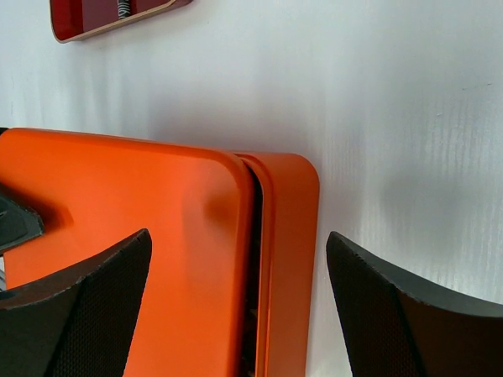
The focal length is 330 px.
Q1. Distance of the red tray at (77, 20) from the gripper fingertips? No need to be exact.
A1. 37 centimeters

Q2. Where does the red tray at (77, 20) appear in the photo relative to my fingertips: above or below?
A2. above

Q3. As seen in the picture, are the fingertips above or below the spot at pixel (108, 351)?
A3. above

